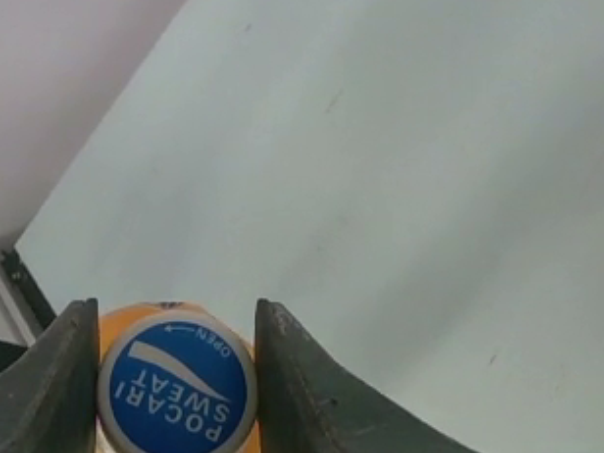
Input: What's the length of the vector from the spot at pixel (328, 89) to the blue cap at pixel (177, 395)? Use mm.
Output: approx. 517 millimeters
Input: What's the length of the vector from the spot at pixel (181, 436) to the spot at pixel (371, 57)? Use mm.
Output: approx. 518 millimeters
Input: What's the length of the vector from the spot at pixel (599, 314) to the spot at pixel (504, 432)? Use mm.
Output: approx. 85 millimeters
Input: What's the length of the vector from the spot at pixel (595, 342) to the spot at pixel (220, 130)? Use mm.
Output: approx. 355 millimeters
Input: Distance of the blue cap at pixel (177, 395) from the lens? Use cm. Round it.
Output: approx. 13 centimeters
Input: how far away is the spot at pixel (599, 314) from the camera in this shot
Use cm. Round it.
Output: approx. 46 centimeters
